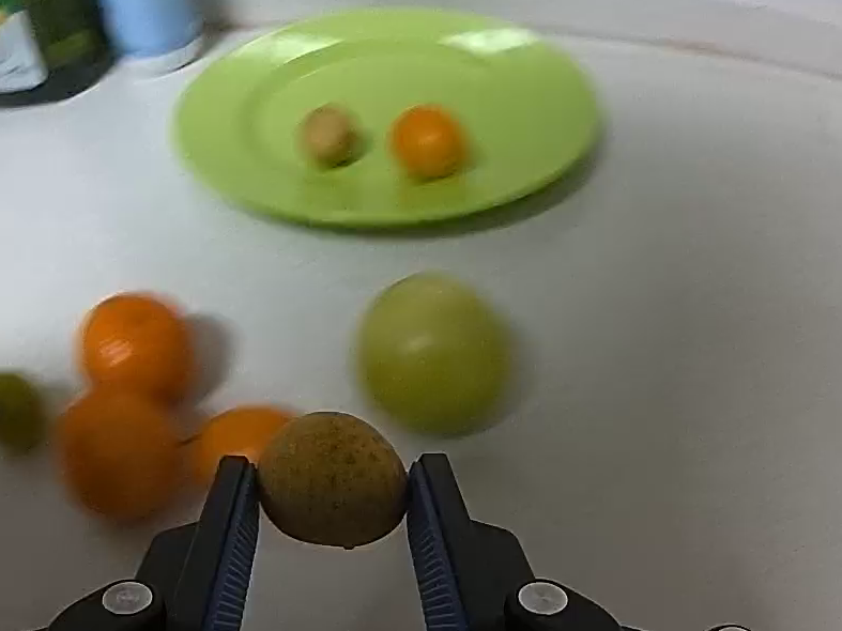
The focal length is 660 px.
Could the robot's hand more easily wrap fully around the brown fruit at (331,475) than around the big green fruit at (431,350)?
A) no B) yes
Answer:
B
Pulled directly away from the camera, would the brown fruit at (331,475) lead the way ahead of the big green fruit at (431,350)?
A) no B) yes
Answer:
A
If something moved straight from the lens to each object at the same pace, which trip, to the brown fruit at (331,475) or the big green fruit at (431,350), would be quicker?
A) the big green fruit B) the brown fruit
Answer:
B
If the brown fruit at (331,475) rested centered on top of the big green fruit at (431,350), would it hide the big green fruit at (431,350) from a camera looking straight down?
A) no B) yes
Answer:
A
Suppose the wrist-camera picture is spun 180 degrees. Of the brown fruit at (331,475) or the big green fruit at (431,350), which ends up closer to the image's top?
A) the big green fruit B) the brown fruit
Answer:
B
